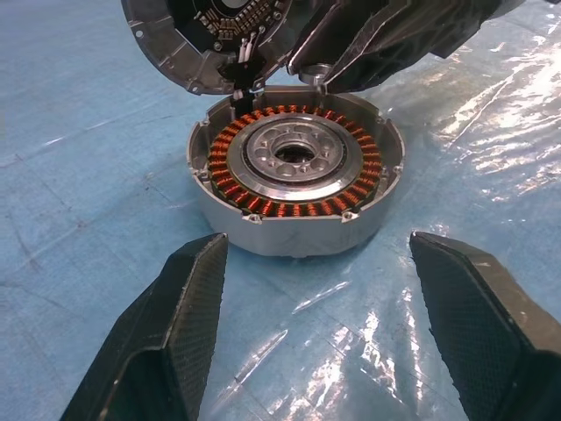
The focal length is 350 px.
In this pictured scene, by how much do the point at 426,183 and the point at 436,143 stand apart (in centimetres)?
3.6

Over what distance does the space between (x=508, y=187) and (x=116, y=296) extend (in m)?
0.19

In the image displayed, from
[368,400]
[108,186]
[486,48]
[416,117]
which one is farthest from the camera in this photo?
[486,48]

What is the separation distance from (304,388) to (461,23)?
149 mm

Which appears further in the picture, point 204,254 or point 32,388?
point 32,388

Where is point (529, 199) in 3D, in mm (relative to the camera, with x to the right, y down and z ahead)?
(127, -6, 173)

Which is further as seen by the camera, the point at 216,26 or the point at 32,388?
the point at 216,26

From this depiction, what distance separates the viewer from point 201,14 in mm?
138

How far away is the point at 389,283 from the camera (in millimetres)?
141

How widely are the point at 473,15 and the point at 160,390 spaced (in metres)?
0.17

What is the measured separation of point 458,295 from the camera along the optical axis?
76 millimetres

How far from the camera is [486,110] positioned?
0.22 meters

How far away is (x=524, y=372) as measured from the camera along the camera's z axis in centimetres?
5.8

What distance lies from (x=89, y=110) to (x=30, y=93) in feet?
0.17

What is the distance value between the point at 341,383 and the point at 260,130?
110mm

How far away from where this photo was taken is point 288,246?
0.439 feet

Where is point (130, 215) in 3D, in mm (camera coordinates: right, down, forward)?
(-70, 1, 161)

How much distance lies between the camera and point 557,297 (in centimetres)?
14.0

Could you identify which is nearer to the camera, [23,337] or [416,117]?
[23,337]

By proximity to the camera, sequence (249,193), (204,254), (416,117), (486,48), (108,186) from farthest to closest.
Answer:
(486,48)
(416,117)
(108,186)
(249,193)
(204,254)

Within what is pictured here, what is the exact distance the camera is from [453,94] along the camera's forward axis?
234 mm

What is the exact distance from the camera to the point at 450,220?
0.536 ft

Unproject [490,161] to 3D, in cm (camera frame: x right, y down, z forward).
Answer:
(11.8, -2.8, 19.1)
